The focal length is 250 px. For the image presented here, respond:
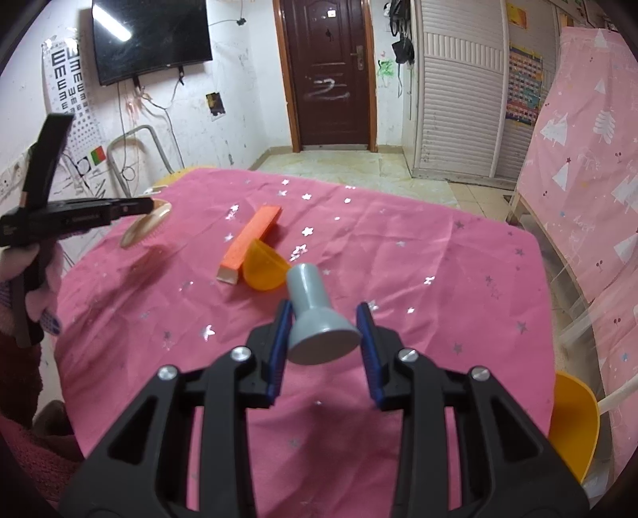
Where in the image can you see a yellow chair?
(574, 411)

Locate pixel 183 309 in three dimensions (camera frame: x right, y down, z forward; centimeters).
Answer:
(-12.2, 5.0, 18.5)

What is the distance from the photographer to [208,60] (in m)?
1.160

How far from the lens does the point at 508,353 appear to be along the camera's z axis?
129 mm

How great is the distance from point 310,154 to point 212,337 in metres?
2.510

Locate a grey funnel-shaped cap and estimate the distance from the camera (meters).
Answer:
(309,291), 0.114 meters

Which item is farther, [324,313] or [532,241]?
[532,241]

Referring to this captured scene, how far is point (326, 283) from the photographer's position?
19.9 cm

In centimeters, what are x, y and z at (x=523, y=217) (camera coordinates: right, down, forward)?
(138.3, -23.9, 127.3)

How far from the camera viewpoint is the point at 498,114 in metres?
1.337

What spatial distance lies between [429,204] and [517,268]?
5.02 inches

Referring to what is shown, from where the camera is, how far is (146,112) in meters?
0.893

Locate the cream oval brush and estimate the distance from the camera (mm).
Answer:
[144,231], 205 mm

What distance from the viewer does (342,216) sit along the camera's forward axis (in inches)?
10.43

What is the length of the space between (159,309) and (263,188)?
0.697 ft

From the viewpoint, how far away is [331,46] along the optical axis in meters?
1.739

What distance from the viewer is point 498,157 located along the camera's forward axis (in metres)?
1.575

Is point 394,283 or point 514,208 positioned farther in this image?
point 514,208

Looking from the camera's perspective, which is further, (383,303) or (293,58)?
(293,58)

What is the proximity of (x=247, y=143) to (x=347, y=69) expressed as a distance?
122.0cm

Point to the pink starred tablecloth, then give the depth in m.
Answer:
[439, 259], 0.204 m
